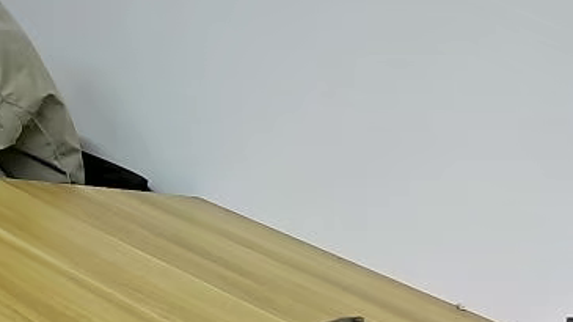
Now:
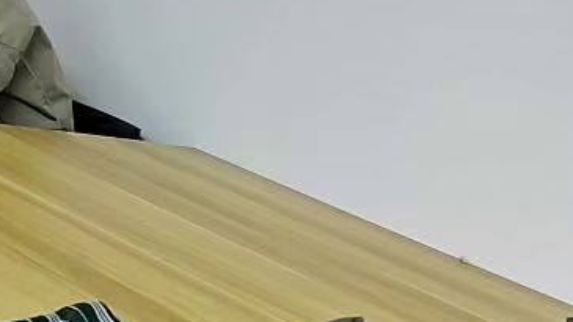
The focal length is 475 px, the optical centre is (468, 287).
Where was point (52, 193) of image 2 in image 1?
[57, 250]
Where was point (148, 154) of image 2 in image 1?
[152, 205]
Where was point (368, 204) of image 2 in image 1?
[366, 253]
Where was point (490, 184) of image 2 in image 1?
[485, 234]
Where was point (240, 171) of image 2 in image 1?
[243, 221]
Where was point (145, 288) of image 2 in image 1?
out of view
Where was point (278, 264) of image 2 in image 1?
[275, 318]
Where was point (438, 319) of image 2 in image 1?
out of view
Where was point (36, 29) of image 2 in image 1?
[49, 87]
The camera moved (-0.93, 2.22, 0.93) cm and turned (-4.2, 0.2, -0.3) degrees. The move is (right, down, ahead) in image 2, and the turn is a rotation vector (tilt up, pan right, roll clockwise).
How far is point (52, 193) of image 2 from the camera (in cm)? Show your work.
Same point in image 1: (57, 250)
Lens distortion: small
With the camera's turn undone = (57, 250) rotated by (4.2, -0.2, 0.3) degrees = (51, 212)
Shift in y = 212 - 193 = 19 px
Pixels from centre = 212 - 287 = -75 px
Depth = (focal length * move down - pixels from centre * move ahead) / shift = (475 * 2.22 - (-75) * 0.93) / 19 = (1054.5 - (-69.75)) / 19 = 1124.25 / 19 = 59.2 cm
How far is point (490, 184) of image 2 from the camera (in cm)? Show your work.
Same point in image 1: (485, 234)
Lens distortion: small
With the camera's turn undone = (485, 234) rotated by (4.2, -0.2, 0.3) degrees = (484, 198)
Shift in y = 198 - 184 = 14 px
Pixels from centre = 198 - 287 = -89 px
Depth = (focal length * move down - pixels from centre * move ahead) / shift = (475 * 2.22 - (-89) * 0.93) / 14 = (1054.5 - (-82.77)) / 14 = 1137.27 / 14 = 81.2 cm
